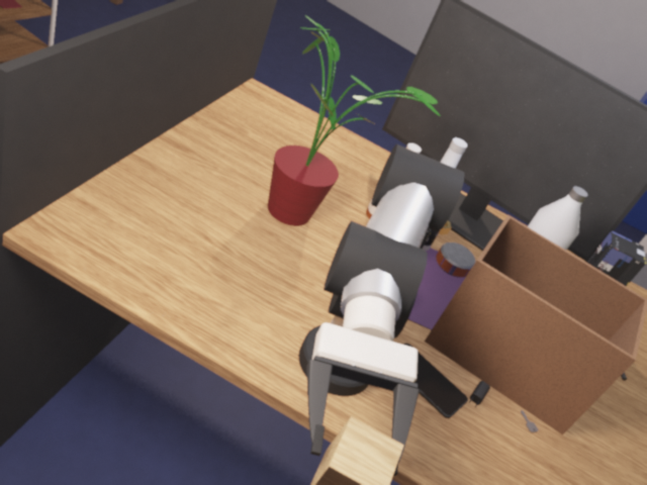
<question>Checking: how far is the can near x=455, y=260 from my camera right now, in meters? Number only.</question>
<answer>1.47</answer>
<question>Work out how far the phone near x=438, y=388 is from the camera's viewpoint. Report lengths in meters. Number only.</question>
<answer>1.20</answer>
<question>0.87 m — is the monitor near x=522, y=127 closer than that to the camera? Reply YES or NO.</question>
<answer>NO</answer>
